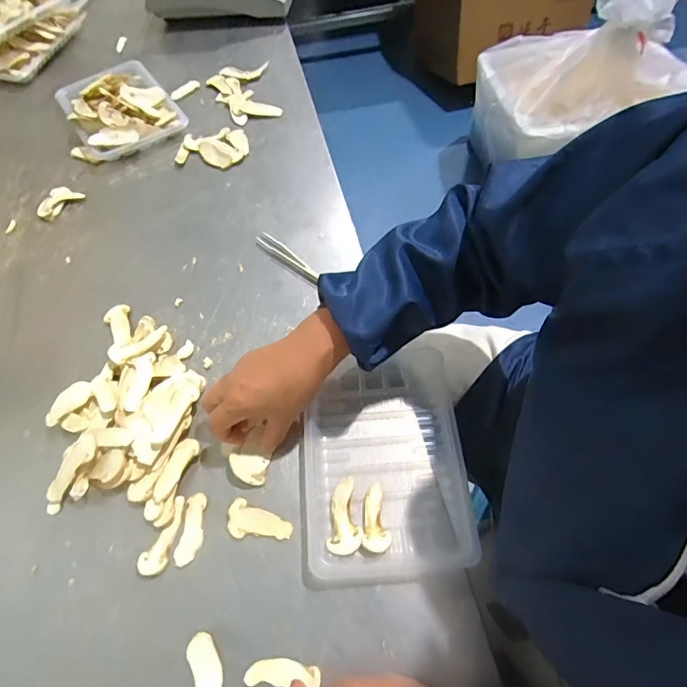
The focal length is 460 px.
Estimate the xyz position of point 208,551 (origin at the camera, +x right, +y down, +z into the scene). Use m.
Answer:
(-0.123, 0.189, 0.420)

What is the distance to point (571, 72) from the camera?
4.118ft

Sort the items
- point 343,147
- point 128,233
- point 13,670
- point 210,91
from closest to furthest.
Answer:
point 13,670, point 128,233, point 210,91, point 343,147

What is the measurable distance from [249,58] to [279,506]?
28.55 inches

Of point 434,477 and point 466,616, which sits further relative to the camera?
point 434,477

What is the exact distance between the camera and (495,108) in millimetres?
1333

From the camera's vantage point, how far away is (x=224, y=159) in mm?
663

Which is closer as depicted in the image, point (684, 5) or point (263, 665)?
point (263, 665)

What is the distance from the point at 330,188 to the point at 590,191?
0.392 meters

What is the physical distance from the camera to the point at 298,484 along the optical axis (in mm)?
440

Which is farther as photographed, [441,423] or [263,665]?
[441,423]

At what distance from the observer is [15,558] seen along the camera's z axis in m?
0.424

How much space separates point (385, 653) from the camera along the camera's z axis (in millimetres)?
380

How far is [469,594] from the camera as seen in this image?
0.393 m

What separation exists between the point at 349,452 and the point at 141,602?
22.3 centimetres

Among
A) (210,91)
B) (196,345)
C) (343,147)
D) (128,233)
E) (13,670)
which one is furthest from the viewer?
(343,147)

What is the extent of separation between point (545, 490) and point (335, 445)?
21.3 cm

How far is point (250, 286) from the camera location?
56.0 centimetres

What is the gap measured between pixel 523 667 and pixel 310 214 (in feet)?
1.740

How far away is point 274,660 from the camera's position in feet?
1.241

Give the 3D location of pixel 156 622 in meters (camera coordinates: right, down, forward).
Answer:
(-0.160, 0.239, 0.394)

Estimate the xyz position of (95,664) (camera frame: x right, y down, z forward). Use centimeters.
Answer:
(-20.5, 26.5, 38.0)

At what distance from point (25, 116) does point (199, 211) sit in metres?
0.386
